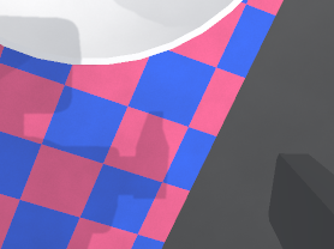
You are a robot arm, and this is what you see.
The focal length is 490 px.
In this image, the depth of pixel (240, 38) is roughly 26.3 cm.
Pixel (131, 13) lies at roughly 22.1 cm from the camera.
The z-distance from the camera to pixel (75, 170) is 27.2 cm.
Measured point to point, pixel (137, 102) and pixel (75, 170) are 5.2 cm apart.
